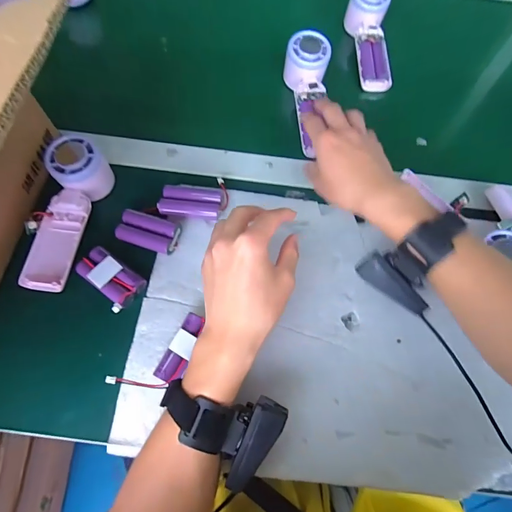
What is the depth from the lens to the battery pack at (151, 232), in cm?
38.5
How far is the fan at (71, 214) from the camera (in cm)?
37.7
